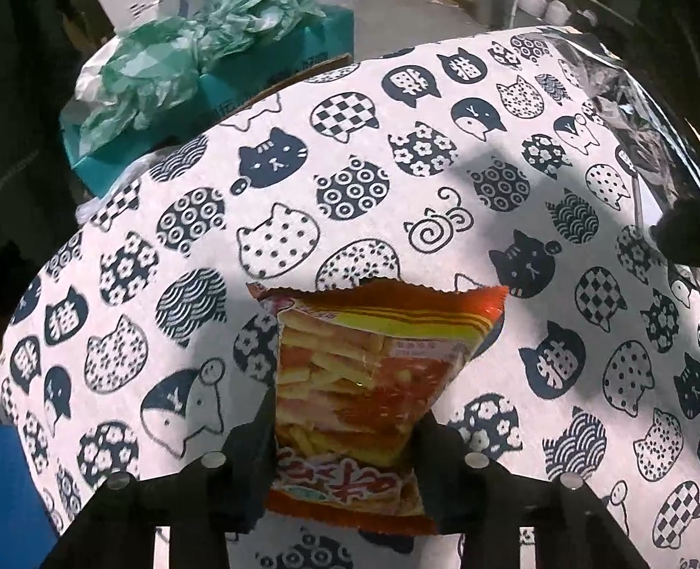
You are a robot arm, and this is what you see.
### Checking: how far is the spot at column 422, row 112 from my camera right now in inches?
It's roughly 7 inches from the lens.

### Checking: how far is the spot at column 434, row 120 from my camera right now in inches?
It's roughly 7 inches from the lens.

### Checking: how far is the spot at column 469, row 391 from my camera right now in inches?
It's roughly 5 inches from the lens.

